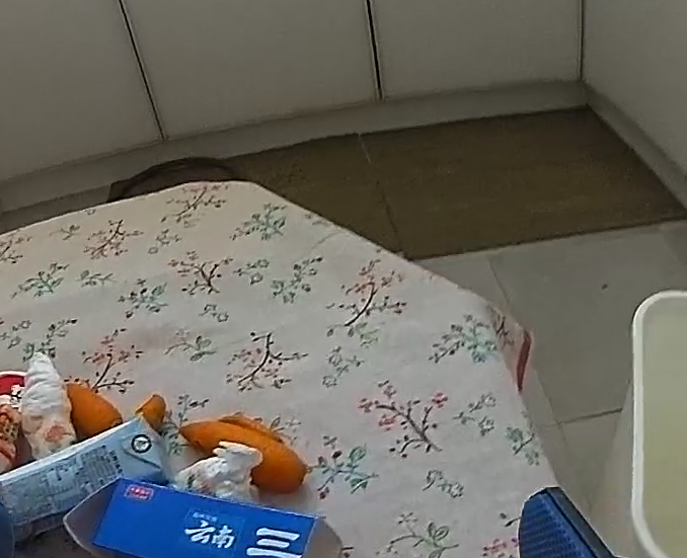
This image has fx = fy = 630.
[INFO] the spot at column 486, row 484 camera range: 32.2 centimetres
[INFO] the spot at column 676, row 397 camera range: 44.7 centimetres
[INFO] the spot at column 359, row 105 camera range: 111.8 centimetres
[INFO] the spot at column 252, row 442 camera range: 33.6 centimetres
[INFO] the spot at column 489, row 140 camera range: 110.8 centimetres
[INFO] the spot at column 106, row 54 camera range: 95.9 centimetres
